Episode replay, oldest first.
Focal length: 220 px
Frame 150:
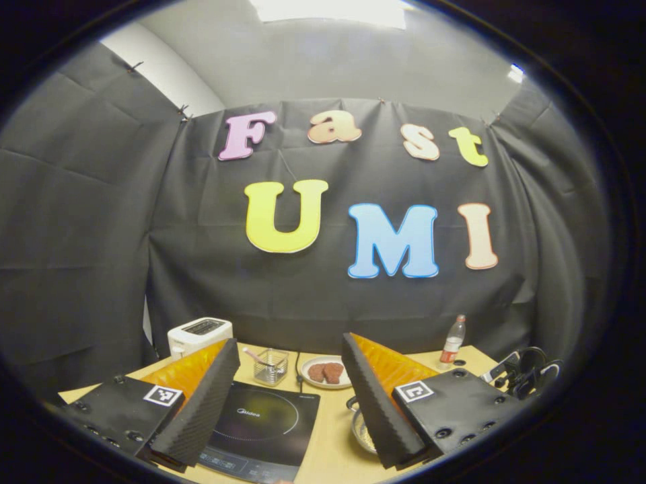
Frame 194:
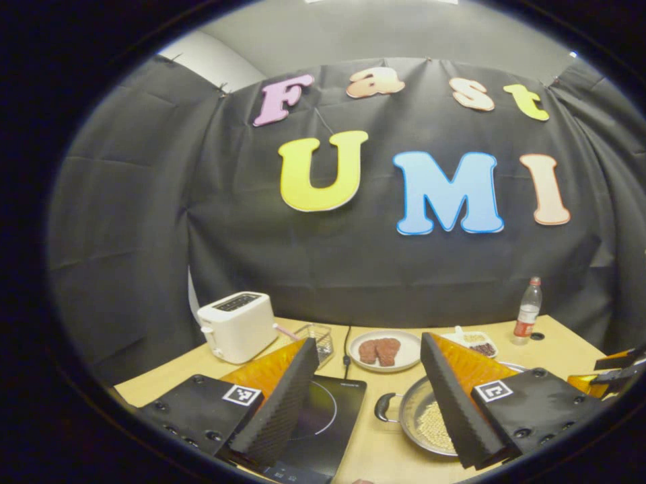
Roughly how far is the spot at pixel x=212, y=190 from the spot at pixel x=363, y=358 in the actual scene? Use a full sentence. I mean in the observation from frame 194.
The distance from the spot at pixel x=212, y=190 to the spot at pixel x=363, y=358 is 96.8 centimeters.
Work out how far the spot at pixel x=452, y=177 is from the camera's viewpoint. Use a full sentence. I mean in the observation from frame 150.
The picture puts the spot at pixel x=452, y=177 at a depth of 82.9 centimeters.
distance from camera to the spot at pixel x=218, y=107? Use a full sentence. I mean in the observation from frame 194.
The camera is separated from the spot at pixel x=218, y=107 by 93.4 centimeters.
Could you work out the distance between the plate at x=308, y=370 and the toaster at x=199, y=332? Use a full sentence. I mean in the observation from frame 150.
The distance of the plate at x=308, y=370 from the toaster at x=199, y=332 is about 38.3 centimeters.
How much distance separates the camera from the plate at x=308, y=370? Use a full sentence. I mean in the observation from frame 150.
The camera sees the plate at x=308, y=370 at a depth of 59.8 centimeters.
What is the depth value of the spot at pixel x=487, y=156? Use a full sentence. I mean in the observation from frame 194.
Seen from the camera, the spot at pixel x=487, y=156 lies at a depth of 52.6 centimeters.
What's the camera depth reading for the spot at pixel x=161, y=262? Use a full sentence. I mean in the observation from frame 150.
The spot at pixel x=161, y=262 sits 80.7 centimeters from the camera.
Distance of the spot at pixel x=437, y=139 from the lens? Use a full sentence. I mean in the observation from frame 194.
The picture puts the spot at pixel x=437, y=139 at a depth of 59.1 centimeters.
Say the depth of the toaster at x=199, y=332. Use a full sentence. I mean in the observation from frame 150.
From the lens, the toaster at x=199, y=332 is about 51.1 centimeters away.
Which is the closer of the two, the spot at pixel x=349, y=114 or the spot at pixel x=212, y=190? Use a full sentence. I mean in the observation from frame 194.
Of the two, the spot at pixel x=349, y=114 and the spot at pixel x=212, y=190, the one nearest the camera is the spot at pixel x=349, y=114.
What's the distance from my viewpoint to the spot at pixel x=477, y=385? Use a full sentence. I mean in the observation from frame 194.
Looking through the camera, the spot at pixel x=477, y=385 is about 5.8 centimeters away.
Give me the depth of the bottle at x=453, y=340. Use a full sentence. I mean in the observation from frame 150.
The bottle at x=453, y=340 is at a depth of 58.0 centimeters.
